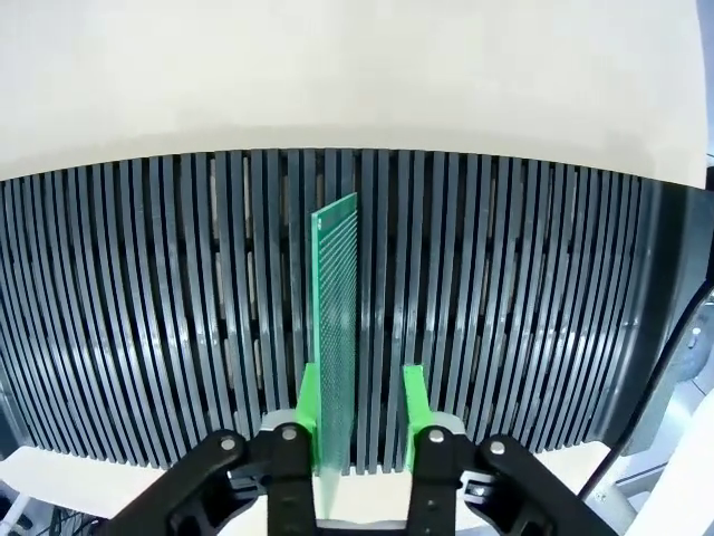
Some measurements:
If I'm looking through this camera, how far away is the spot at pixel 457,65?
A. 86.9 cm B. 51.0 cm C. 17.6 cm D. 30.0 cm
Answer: C
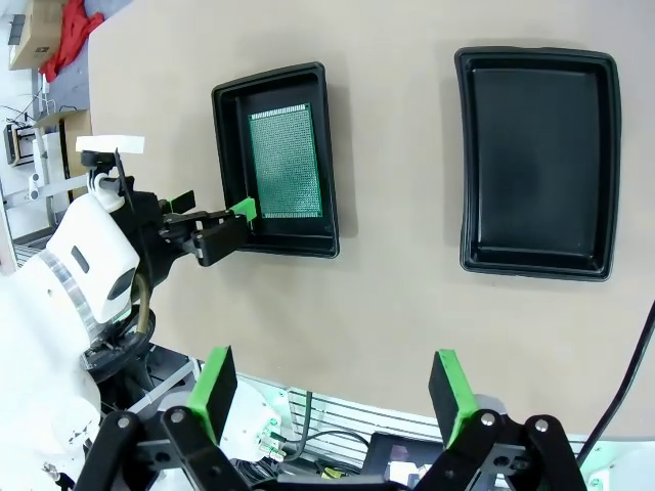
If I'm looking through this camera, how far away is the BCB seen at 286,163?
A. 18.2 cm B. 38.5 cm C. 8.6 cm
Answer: B
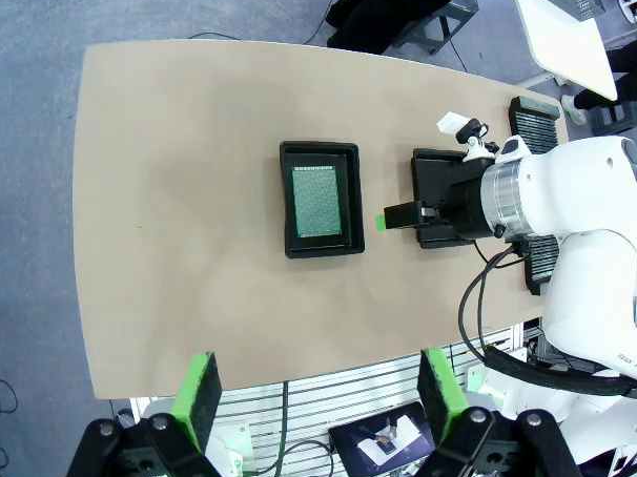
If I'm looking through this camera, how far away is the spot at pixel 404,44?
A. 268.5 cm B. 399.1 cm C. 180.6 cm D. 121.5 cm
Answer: C
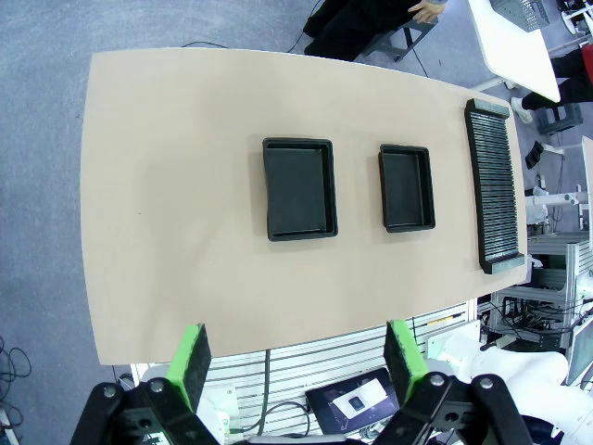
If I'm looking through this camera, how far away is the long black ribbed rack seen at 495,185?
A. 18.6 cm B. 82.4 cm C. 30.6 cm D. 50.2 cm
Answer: B
